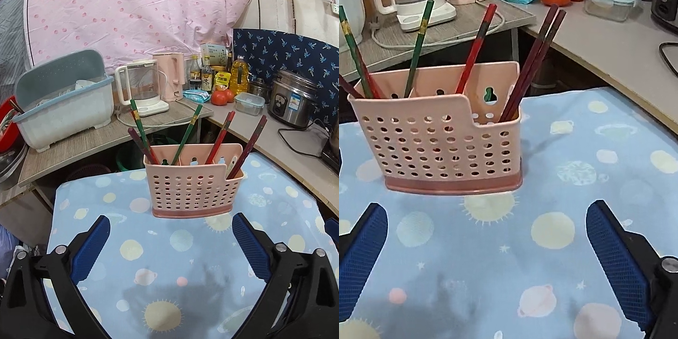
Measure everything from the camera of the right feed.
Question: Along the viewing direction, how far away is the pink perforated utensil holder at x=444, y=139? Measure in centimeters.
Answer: 30.3

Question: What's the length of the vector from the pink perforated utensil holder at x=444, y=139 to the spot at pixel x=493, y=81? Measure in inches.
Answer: 3.5

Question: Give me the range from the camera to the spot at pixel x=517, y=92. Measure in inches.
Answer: 12.0

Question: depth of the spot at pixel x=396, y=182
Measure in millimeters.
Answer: 365

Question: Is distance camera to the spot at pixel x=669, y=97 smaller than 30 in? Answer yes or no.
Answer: Yes

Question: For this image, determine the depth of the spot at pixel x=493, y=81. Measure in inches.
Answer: 12.6

